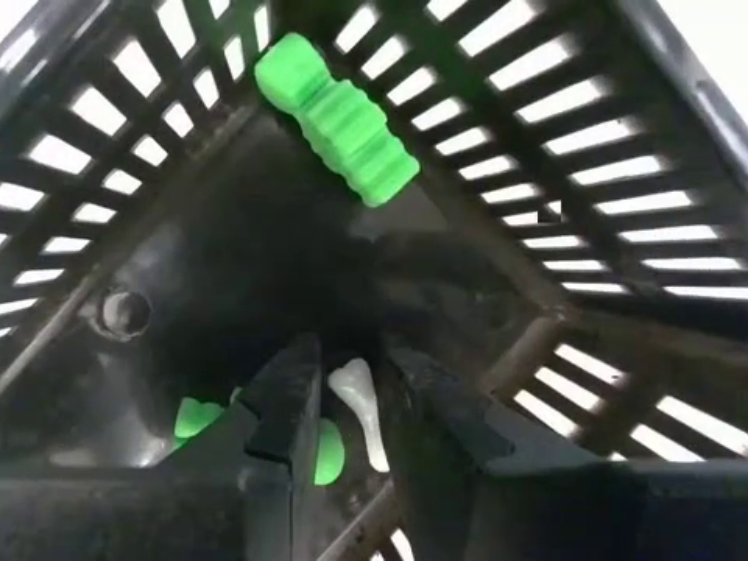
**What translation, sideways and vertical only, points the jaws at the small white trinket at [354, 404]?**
Left 1 mm, down 7 mm

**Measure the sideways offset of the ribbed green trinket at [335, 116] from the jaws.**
Left 6 mm

